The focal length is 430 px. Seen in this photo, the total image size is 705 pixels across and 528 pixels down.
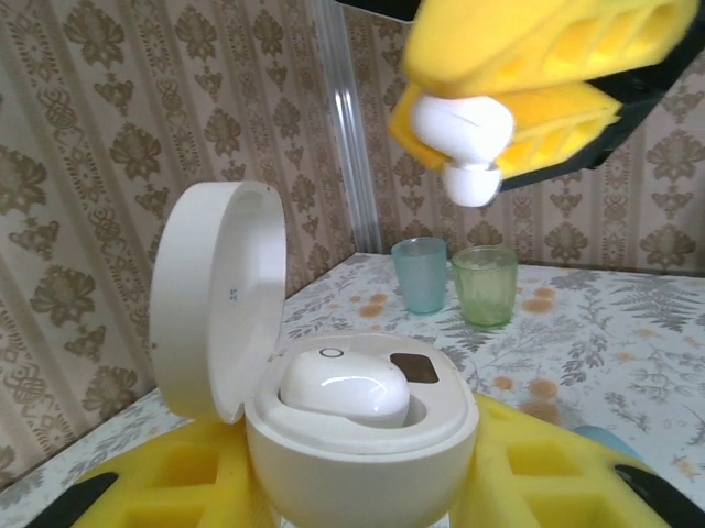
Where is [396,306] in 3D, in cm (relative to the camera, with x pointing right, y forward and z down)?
(6.1, 66.4, 6.4)

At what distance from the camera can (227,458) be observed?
0.212 feet

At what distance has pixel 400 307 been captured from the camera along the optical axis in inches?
25.86

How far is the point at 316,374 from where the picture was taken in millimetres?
67

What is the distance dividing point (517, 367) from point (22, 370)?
54.3 cm

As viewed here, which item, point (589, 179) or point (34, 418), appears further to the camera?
point (589, 179)

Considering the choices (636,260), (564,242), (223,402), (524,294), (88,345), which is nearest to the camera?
(223,402)

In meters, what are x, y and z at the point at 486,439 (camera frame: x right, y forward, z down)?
(0.021, 0.067, 0.028)

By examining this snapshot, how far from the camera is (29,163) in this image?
0.454 meters

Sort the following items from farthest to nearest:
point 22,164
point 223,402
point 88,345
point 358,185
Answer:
point 358,185, point 88,345, point 22,164, point 223,402

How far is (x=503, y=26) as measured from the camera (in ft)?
0.248

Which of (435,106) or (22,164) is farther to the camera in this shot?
(22,164)

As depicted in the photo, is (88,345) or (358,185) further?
(358,185)

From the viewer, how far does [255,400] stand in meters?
0.068

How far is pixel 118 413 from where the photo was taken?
1.789 feet

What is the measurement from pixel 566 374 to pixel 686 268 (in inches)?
13.60

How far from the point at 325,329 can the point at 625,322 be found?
39.2 centimetres

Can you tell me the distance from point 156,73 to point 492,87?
1.962 ft

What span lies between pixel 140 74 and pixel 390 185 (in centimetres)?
48.6

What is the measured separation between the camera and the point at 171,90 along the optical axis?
576 millimetres

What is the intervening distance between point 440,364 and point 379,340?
0.017 metres

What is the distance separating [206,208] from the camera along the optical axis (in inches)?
2.30

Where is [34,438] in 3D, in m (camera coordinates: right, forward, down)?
(-0.358, 0.473, 0.194)
